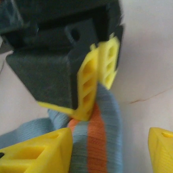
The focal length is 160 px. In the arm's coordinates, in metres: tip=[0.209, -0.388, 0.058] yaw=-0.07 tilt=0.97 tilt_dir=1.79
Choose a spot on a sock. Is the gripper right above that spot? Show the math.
Sock: pixel (99, 141)
Where the gripper would land: (116, 137)
Offset right in the picture ≈ -0.009 m
Offset up in the picture ≈ -0.003 m
Picture right, in the arm's axes = (cos(yaw), sin(yaw)) = (cos(-0.07), sin(-0.07)) = (0.998, -0.070)
Picture up, in the arm's axes = (-sin(yaw), cos(yaw)) = (0.070, 0.998)
Move = offset right · picture right + offset up · picture up = -0.009 · (0.998, -0.070) + (-0.003) · (0.070, 0.998) = (-0.009, -0.002) m
New position = tip + move = (0.209, -0.388) + (-0.009, -0.002) = (0.200, -0.390) m
Length of the move = √((-0.009)² + (-0.002)²) = 0.009 m
Lined up (within 0.02 m)? 0.009 < 0.02, so yes
